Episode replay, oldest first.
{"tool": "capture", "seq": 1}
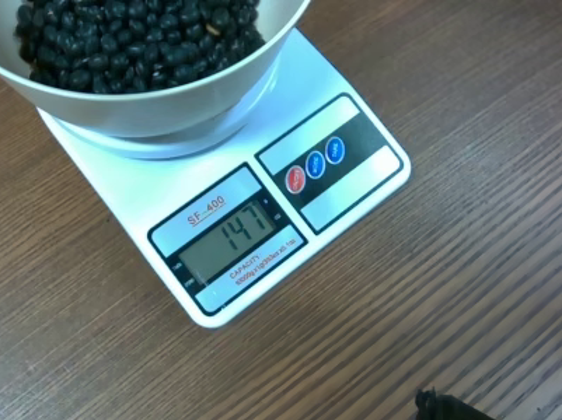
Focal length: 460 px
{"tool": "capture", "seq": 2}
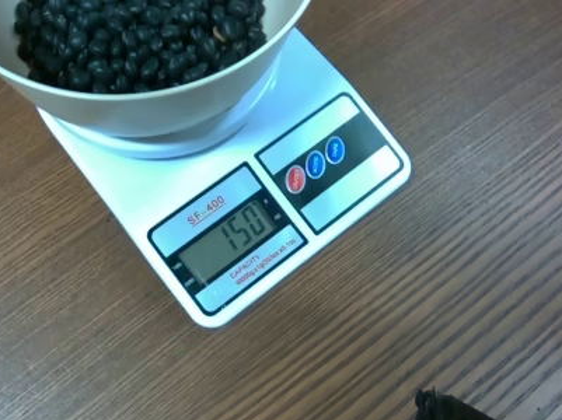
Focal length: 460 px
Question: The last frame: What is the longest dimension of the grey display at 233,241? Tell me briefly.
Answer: Physically, the grey display at 233,241 is about 2.0 inches in length.

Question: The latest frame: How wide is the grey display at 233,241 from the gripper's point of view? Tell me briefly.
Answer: A grasp on the grey display at 233,241 requires a jaw opening of about 0.8 inches.

